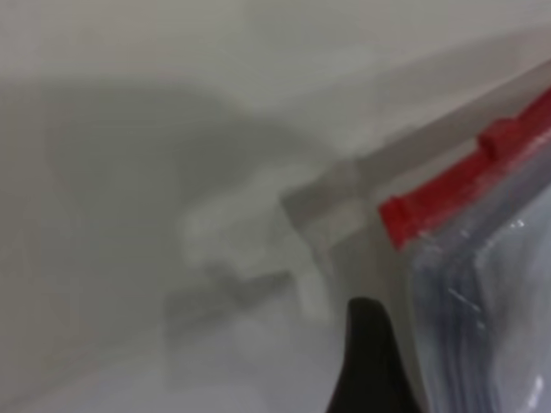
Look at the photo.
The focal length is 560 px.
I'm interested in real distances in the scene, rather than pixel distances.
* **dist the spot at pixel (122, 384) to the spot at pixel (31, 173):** 57mm
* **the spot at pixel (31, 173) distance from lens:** 133mm
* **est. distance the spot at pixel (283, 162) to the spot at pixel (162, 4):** 52mm
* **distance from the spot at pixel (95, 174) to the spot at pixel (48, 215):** 15mm
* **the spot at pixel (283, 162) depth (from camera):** 156mm
